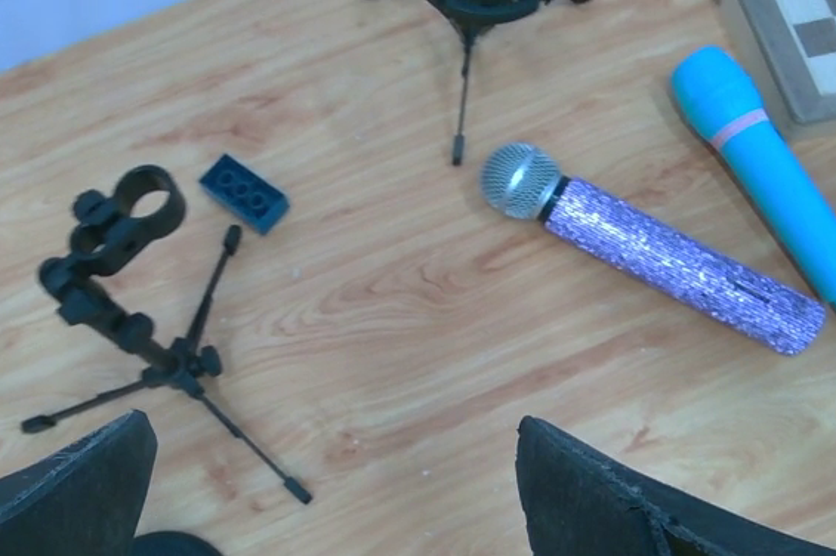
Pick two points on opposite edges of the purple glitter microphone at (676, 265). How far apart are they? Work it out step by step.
Physical size ≈ 23.6 cm
Edges: (487, 162), (812, 339)
Size in pixels = sqrt((812 - 487)^2 + (339 - 162)^2) = 370 px
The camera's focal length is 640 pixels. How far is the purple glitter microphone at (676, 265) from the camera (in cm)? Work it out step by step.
Distance from the camera = focal length * physical size / size in pixels = 640 * 23.6 / 370 = 40.8 cm
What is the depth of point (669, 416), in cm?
42.6
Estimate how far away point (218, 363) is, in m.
0.440
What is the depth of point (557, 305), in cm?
45.6
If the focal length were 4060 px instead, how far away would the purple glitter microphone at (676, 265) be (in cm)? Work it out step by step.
Distance from the camera = focal length * physical size / size in pixels = 4060 * 23.6 / 370 = 259.0 cm
